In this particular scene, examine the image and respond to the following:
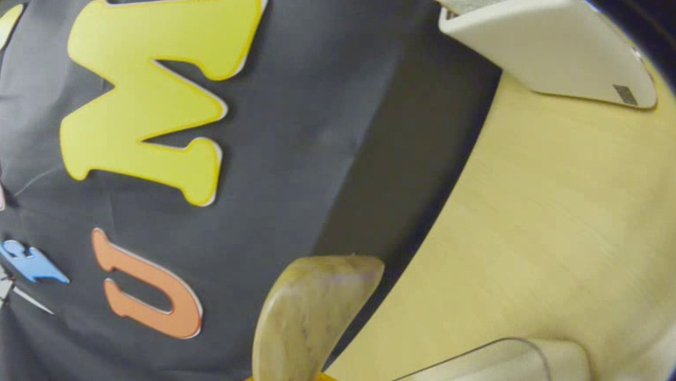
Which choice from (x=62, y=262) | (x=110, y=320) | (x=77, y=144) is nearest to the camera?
(x=77, y=144)

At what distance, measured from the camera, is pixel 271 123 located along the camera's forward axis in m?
0.367

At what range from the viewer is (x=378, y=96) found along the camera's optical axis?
36.4 cm

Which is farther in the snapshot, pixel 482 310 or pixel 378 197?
pixel 378 197

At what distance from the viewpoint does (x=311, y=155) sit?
39.3 centimetres

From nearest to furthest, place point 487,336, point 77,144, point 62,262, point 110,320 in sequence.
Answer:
point 487,336 → point 77,144 → point 62,262 → point 110,320

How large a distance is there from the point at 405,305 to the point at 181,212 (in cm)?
43.0

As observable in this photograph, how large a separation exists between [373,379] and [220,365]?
48.7cm

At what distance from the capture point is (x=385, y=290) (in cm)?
56.0

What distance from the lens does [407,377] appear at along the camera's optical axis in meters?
0.362

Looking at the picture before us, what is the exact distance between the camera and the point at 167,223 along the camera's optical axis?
0.429 metres

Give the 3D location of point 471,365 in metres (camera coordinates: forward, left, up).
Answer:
(0.275, -0.184, -0.228)

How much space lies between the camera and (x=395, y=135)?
15.57 inches

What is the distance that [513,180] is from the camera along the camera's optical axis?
0.350 meters

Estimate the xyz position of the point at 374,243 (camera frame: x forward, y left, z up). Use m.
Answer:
(0.484, -0.064, -0.099)

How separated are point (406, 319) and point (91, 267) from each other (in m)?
0.705

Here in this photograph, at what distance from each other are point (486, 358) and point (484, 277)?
0.391 ft

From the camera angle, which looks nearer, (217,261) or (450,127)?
(450,127)

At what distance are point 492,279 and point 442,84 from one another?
0.299 metres

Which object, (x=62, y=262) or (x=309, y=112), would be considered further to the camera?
(x=62, y=262)

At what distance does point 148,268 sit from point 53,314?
0.729 m

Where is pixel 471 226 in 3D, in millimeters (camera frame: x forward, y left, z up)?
(404, -202, -47)

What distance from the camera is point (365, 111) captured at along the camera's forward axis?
37.2cm
